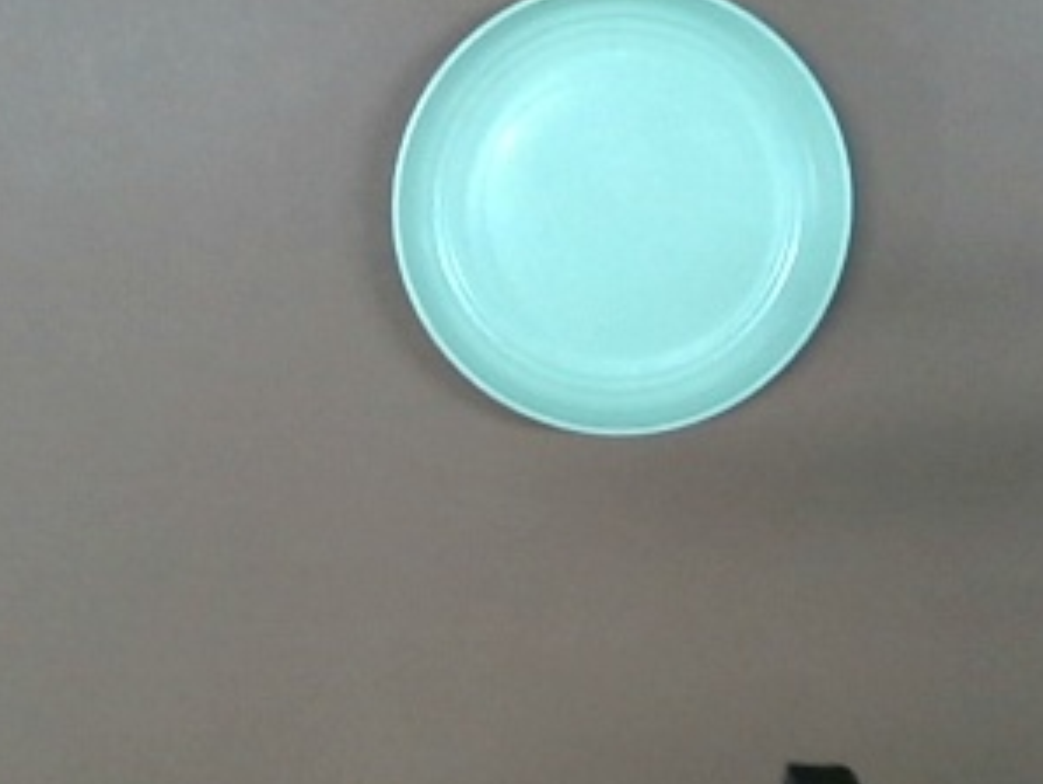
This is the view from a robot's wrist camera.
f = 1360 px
width (the green plate) - 8 inches
the green plate range from camera - 24 inches
